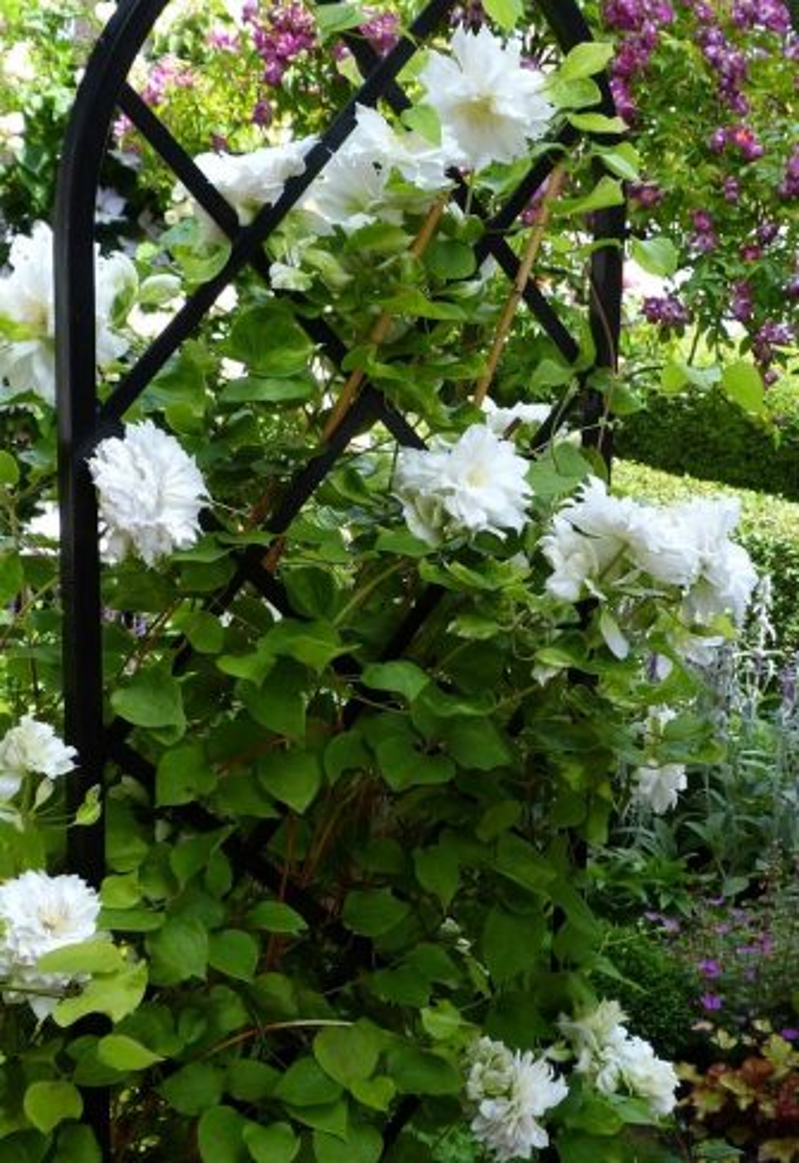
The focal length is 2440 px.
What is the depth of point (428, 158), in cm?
213.1
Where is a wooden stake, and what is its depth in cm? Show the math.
Location: (382, 325)
Endpoints: (323, 442), (444, 196)
Size in the image = sqrt((444 - 323)^2 + (442 - 196)^2) = 274 px
Real size: about 24.8 cm
Depth = focal length * real size / size in the image = 2440 * 24.8 / 274 = 220.8 cm
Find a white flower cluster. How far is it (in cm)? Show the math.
Location: (380, 151)
Endpoints: (203, 232), (542, 79)
Size in the image = sqrt((542 - 203)^2 + (232 - 79)^2) = 372 px
Real size: about 32.5 cm
Depth = focal length * real size / size in the image = 2440 * 32.5 / 372 = 213.2 cm
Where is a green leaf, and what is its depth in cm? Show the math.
Location: (106, 997)
Endpoints: (53, 1018), (146, 978)
Size in the image = sqrt((146 - 53)^2 + (1018 - 978)^2) = 101 px
Real size: about 8.4 cm
Depth = focal length * real size / size in the image = 2440 * 8.4 / 101 = 202.9 cm
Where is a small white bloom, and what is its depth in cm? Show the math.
Location: (146, 494)
Endpoints: (137, 425), (156, 561)
Size in the image = sqrt((156 - 137)^2 + (561 - 425)^2) = 137 px
Real size: about 11.5 cm
Depth = focal length * real size / size in the image = 2440 * 11.5 / 137 = 204.8 cm
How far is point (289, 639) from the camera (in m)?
2.122
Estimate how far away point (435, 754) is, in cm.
225.5
